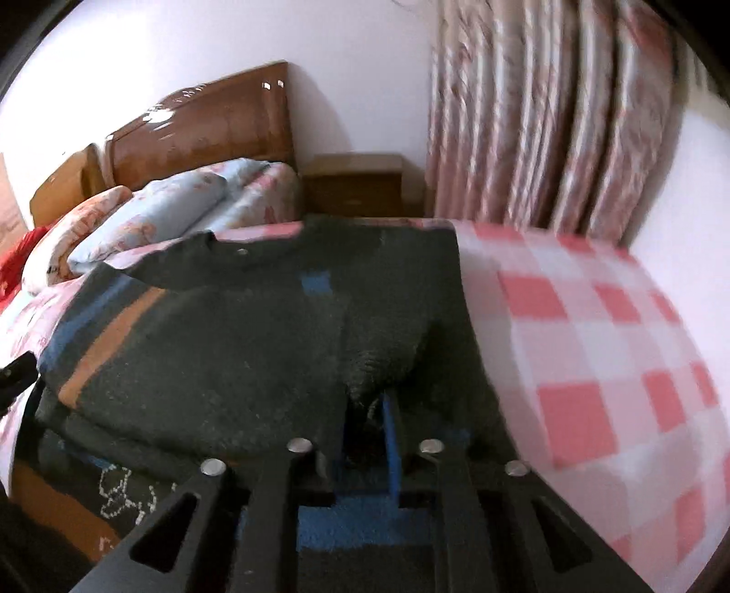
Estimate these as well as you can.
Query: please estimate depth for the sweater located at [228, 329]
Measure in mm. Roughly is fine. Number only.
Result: 157
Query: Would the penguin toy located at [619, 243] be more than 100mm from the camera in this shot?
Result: not in frame
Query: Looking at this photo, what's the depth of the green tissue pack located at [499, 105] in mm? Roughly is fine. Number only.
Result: not visible
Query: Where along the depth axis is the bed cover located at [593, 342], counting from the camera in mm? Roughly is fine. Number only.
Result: 166
